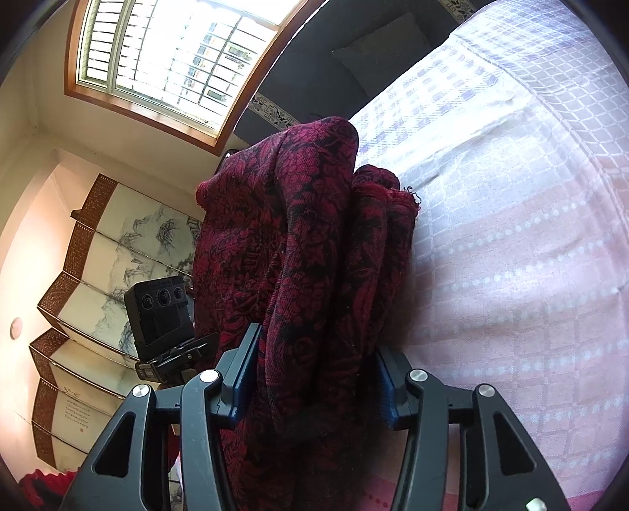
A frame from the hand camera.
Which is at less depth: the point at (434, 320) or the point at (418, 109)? point at (434, 320)
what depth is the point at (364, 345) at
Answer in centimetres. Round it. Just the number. 9
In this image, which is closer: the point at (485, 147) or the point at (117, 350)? point at (485, 147)
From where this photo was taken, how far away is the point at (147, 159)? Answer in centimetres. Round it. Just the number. 158
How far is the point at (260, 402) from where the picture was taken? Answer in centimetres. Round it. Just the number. 9
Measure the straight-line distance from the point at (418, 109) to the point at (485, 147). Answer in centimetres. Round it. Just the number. 11
